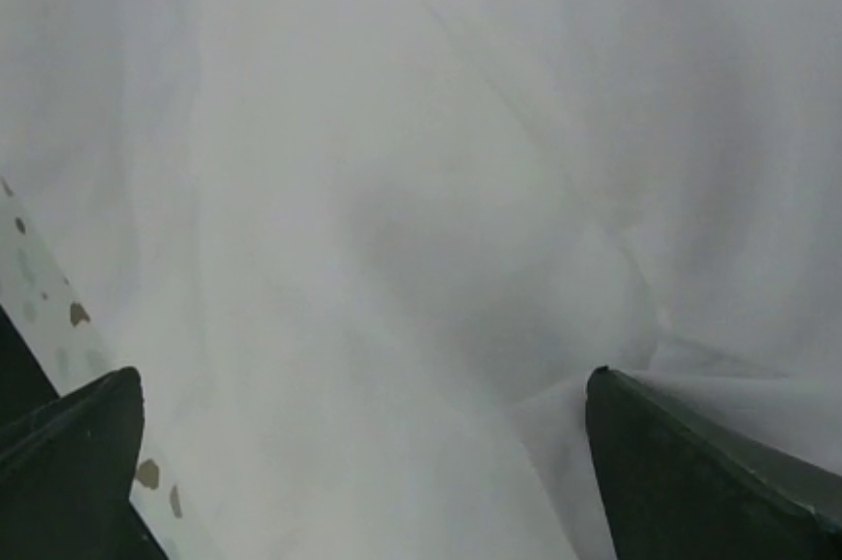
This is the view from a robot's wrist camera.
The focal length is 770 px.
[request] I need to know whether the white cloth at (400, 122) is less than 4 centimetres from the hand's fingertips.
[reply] no
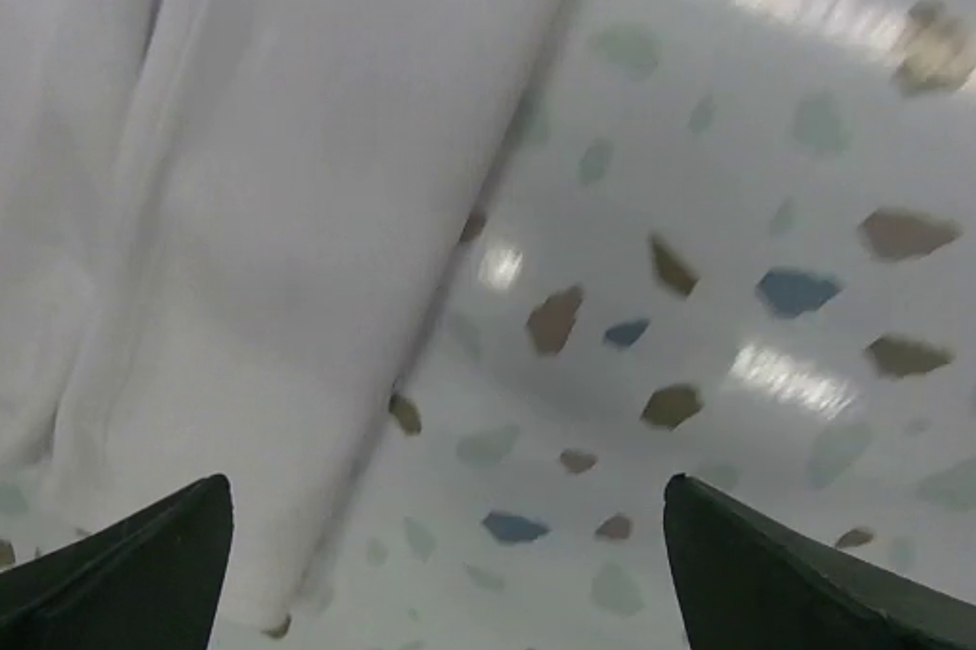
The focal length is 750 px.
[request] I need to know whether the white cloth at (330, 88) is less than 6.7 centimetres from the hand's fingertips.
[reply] no
